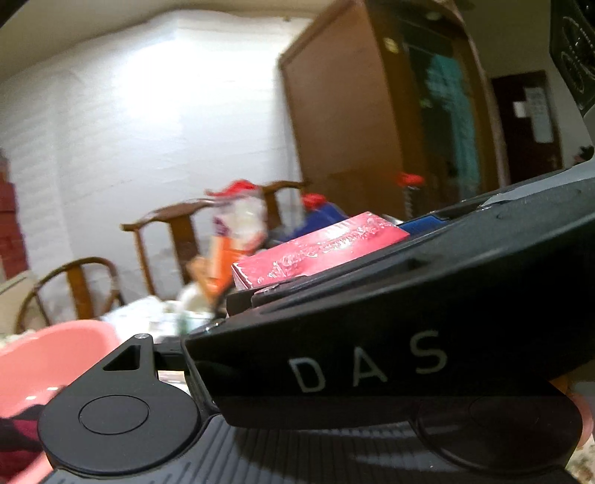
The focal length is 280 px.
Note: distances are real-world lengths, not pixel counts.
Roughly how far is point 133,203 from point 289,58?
4.051 feet

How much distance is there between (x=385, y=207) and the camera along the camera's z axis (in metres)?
1.135

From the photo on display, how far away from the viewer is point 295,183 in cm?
143.7

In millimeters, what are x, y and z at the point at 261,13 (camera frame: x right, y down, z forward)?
(-329, -1623, 1366)

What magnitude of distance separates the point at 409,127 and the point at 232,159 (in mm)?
966

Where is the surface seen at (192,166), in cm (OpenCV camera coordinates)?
(-62.3, -44.7, 135.1)

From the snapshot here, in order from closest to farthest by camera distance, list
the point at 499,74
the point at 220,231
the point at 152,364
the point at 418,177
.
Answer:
1. the point at 152,364
2. the point at 220,231
3. the point at 418,177
4. the point at 499,74

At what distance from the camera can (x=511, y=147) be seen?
2.542 m

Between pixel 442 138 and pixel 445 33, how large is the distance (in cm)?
67.7

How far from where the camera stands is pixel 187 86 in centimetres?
124.2

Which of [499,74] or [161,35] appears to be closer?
[161,35]

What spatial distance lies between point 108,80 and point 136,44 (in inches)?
10.74

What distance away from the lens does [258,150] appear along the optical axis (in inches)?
60.49

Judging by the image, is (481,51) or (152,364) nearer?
(152,364)

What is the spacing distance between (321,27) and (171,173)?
107.7cm

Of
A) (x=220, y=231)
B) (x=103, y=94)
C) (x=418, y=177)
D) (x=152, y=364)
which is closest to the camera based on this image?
(x=152, y=364)

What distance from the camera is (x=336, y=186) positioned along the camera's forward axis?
1425 millimetres

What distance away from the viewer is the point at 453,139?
1151mm

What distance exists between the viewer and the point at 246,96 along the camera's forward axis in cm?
144.4

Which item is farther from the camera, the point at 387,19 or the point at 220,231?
the point at 387,19

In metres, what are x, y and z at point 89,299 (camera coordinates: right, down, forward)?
(-1.160, 0.260, 1.110)

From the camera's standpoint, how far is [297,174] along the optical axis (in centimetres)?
168.6

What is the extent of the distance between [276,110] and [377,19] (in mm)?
891
